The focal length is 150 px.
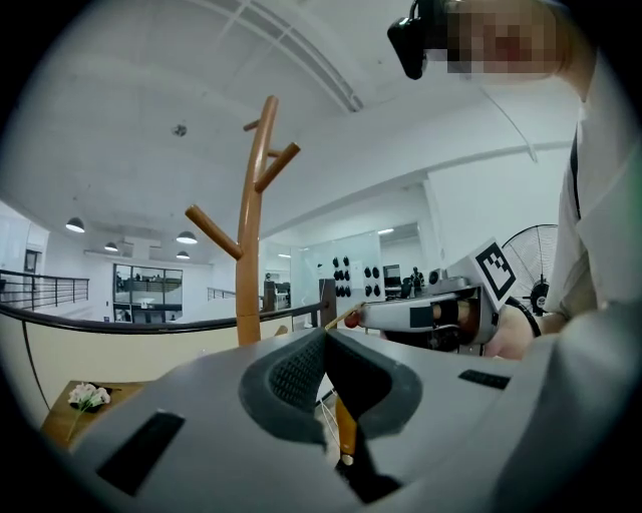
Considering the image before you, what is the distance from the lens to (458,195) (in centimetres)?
93.0

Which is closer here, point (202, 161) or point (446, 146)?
point (446, 146)

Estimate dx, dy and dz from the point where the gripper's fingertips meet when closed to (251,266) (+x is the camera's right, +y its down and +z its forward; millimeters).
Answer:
(-106, -37, 87)

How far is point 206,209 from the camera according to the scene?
3591 mm

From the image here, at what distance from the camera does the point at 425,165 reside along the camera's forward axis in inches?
41.69

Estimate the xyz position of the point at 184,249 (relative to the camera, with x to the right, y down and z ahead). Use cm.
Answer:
(-528.9, -15.6, 460.0)

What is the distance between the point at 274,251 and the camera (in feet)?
15.045

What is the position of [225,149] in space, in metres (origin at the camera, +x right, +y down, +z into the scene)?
(-1.778, -1.913, 2.160)

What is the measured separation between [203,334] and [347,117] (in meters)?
2.771

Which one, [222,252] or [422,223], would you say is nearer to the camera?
[422,223]

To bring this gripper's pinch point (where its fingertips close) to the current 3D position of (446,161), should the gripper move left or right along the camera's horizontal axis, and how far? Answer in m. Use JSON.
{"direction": "right", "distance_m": 1.036}

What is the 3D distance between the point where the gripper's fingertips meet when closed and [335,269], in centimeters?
389.7

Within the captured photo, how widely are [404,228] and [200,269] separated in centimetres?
730.3

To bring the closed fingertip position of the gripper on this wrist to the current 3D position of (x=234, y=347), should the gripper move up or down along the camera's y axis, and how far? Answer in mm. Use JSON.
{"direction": "down", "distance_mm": 542}

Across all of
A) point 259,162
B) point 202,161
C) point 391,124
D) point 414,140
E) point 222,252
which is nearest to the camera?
point 259,162

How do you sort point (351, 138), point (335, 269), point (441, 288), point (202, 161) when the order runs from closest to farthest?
point (441, 288) < point (351, 138) < point (202, 161) < point (335, 269)

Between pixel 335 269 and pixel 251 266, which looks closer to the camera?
pixel 251 266

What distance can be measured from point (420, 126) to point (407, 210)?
6.749 feet

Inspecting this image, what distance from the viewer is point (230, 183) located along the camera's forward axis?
119.99 inches

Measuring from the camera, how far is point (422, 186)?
8.893 ft

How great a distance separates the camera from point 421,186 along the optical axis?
272.2cm

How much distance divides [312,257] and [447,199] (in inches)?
150.20

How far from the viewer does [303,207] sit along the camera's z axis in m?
2.033

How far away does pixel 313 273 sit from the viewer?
14.535ft

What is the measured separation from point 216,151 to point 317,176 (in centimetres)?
209.9

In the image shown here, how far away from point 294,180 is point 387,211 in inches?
84.41

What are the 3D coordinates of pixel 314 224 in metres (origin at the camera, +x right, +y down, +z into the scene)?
(-0.228, -0.827, 4.219)
